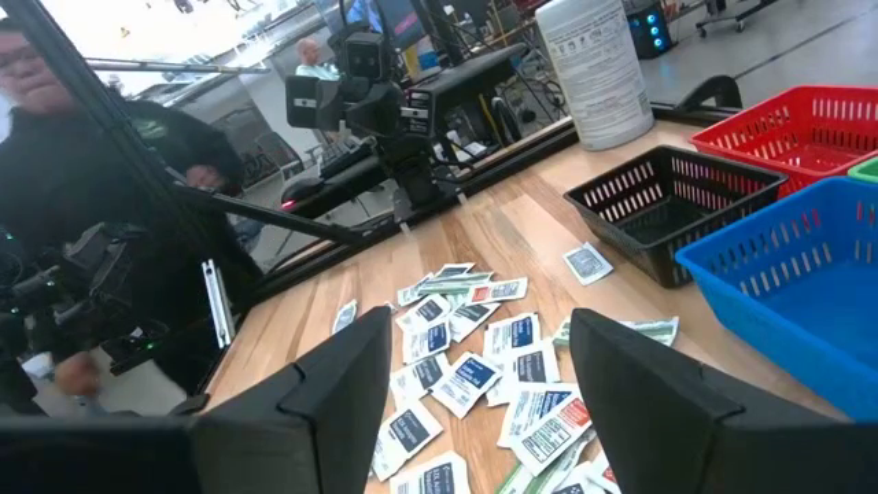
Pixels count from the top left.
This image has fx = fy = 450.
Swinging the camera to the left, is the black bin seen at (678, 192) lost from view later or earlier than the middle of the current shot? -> earlier
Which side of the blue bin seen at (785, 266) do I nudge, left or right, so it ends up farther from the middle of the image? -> left
